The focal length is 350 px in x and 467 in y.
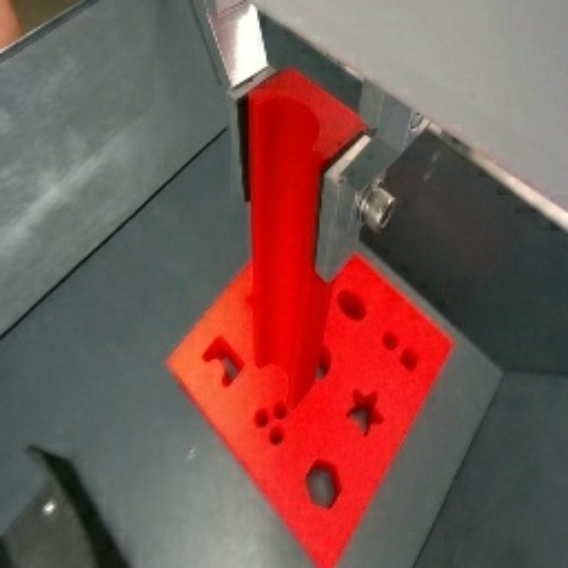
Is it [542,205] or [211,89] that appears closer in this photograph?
[542,205]

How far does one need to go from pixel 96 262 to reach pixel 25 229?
0.089m

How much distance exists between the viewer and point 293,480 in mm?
337

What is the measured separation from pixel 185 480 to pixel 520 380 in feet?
1.304

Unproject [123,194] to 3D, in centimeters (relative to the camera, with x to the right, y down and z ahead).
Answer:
(-22.8, -10.0, 50.9)

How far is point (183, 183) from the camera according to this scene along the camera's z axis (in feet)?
1.796

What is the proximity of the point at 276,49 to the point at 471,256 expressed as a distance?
0.323 meters

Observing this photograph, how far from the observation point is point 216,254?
1.629ft

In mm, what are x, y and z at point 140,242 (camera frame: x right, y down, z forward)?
(-200, -45, 505)

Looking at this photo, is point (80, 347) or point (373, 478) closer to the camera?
point (373, 478)

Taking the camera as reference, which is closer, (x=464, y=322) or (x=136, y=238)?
(x=464, y=322)

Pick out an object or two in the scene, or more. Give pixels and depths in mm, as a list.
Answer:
- board [336,478]: 349 mm

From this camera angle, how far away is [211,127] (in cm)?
57.5

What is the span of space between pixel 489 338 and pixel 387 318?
0.449 feet

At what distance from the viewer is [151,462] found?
391 millimetres

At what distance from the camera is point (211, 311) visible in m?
0.407

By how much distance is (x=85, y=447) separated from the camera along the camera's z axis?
398 mm

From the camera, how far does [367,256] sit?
1.612 ft
